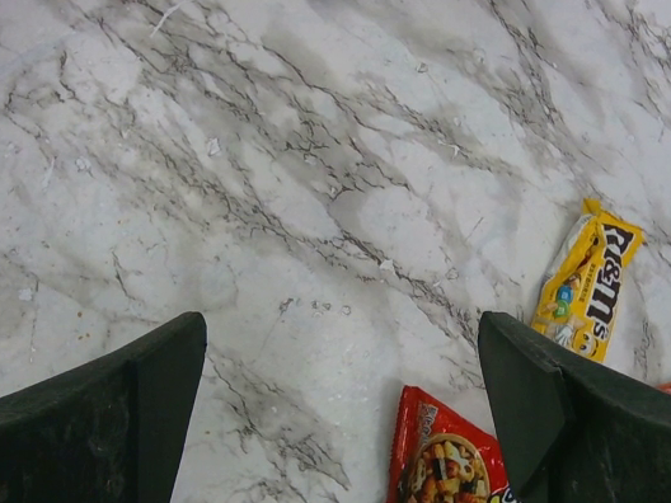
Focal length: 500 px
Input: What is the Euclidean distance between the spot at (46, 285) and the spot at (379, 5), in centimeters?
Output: 25.8 cm
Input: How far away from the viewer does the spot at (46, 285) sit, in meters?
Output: 0.263 m
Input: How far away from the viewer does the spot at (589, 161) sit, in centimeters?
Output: 34.7 cm
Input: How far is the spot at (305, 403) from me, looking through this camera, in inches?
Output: 11.2 in
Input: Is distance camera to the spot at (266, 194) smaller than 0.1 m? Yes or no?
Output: no
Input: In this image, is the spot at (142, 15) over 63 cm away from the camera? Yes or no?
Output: no
